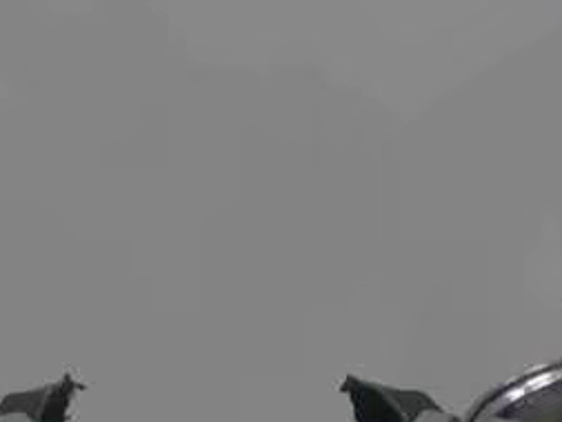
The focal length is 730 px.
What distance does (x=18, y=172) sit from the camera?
59.8 cm

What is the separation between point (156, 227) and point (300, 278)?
5.18 inches

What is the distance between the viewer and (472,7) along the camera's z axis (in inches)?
24.83

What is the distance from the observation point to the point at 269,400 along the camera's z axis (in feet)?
2.12

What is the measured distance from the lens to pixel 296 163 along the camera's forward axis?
2.056 ft

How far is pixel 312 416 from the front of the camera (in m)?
0.65

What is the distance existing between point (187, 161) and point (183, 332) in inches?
5.84

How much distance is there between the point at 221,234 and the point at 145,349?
0.398 feet

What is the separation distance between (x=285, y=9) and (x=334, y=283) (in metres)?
0.23

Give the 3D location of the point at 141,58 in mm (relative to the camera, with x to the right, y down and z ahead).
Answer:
(-117, -126, 601)

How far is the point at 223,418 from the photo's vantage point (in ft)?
2.11

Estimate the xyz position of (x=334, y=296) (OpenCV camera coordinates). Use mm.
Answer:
(44, 74, 643)

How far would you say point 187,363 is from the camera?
0.63 meters

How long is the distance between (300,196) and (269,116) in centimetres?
7.2

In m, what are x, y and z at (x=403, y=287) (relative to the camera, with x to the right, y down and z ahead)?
(0.102, 0.066, 0.650)

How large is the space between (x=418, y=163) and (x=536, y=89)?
11.3 centimetres

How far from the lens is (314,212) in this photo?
0.63 metres

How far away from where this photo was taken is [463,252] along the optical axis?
2.141ft
